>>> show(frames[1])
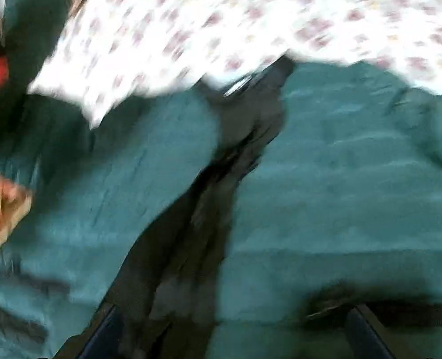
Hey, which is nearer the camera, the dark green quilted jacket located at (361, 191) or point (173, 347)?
point (173, 347)
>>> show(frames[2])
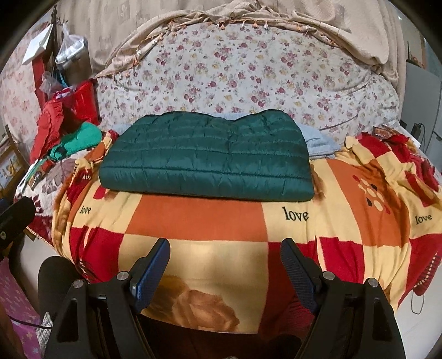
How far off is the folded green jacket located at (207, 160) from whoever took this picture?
28.9 centimetres
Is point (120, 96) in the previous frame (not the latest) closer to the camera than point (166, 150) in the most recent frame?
no
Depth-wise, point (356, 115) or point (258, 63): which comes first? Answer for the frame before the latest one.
point (356, 115)
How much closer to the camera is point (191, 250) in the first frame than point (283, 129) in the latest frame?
19.4 centimetres
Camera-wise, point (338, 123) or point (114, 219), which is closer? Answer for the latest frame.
point (114, 219)
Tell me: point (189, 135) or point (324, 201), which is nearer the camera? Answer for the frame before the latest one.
point (324, 201)
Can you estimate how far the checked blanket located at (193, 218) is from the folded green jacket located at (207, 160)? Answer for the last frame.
10.5 centimetres
